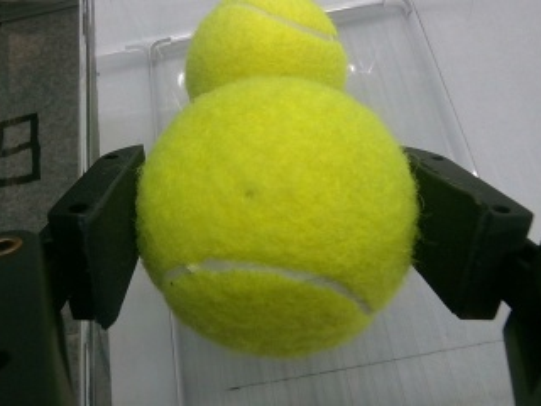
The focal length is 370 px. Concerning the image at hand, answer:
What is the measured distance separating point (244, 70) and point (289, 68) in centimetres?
1.4

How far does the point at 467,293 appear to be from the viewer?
8.0 centimetres

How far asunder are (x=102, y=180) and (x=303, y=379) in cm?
11.6

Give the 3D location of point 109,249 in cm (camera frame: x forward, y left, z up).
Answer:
(7.4, 3.4, -1.0)

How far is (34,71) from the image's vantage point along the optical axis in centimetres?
99.8

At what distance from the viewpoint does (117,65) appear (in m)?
0.199

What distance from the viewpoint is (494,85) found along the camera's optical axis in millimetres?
191

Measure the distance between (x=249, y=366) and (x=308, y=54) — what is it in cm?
12.2

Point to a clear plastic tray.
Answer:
(141, 58)

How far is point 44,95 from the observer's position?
975 mm

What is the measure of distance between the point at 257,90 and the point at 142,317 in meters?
0.128

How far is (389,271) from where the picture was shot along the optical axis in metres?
0.068

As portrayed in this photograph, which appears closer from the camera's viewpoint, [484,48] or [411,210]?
[411,210]

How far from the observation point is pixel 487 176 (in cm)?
17.6

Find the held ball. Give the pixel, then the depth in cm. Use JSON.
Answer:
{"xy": [276, 210], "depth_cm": 5.8}

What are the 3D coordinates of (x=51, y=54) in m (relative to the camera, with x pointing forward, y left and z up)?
(1.016, 0.636, 0.430)

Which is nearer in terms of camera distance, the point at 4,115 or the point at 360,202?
the point at 360,202

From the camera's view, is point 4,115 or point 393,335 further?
point 4,115

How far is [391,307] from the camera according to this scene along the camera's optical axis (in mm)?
159
